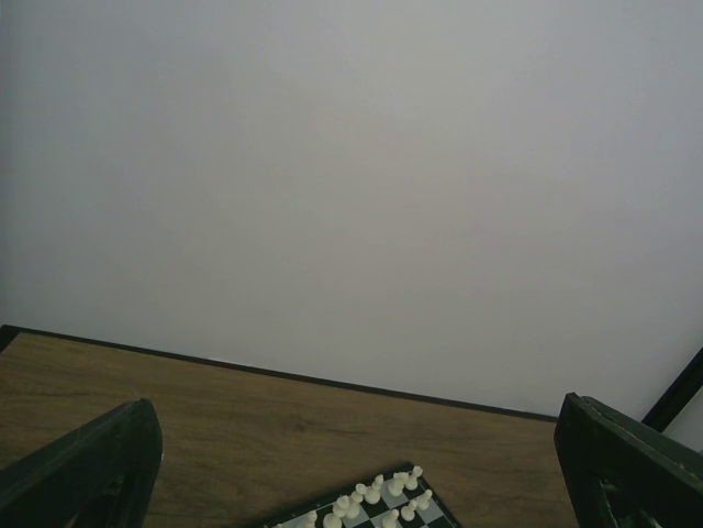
<question>Along the viewing direction, how far away is pixel 199,338?</question>
<answer>63cm</answer>
<question>distance from camera to pixel 524,321?</question>
<answer>73cm</answer>
<question>Estimate the camera's range to pixel 477,373.</question>
<answer>76cm</answer>
<question>farther from camera: pixel 167,175 or pixel 142,343?</question>
<answer>Pixel 142,343</answer>
<question>Based on this photo, what's the distance between pixel 438,424 and pixel 167,175?</question>
<answer>54cm</answer>
<question>How far from the camera would you say pixel 679,47 is?</question>
<answer>56cm</answer>
